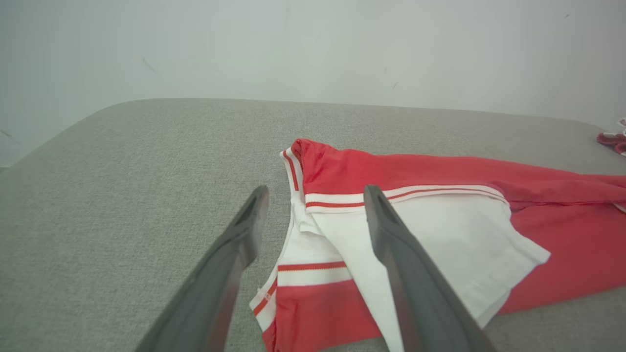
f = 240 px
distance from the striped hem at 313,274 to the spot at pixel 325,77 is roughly 561 mm
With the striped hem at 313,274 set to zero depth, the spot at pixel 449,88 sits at 478 mm.
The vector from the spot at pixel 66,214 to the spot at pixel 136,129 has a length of 157 mm.
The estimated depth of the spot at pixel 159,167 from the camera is 241 mm.
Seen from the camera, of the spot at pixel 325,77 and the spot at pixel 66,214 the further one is the spot at pixel 325,77.
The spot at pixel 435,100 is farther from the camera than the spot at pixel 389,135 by 322 mm.
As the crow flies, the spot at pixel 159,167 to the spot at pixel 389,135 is 284 mm.
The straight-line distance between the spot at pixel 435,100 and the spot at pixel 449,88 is 44 mm.
